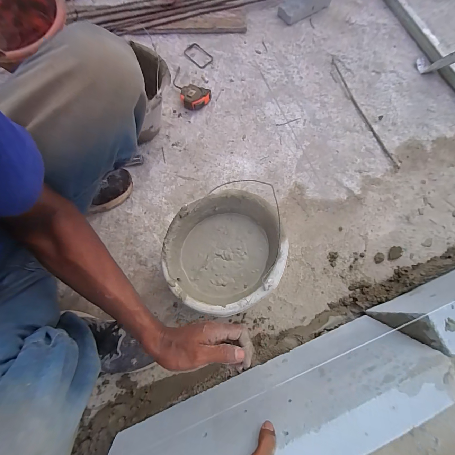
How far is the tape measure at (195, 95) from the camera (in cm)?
79.0
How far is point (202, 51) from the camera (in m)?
0.851
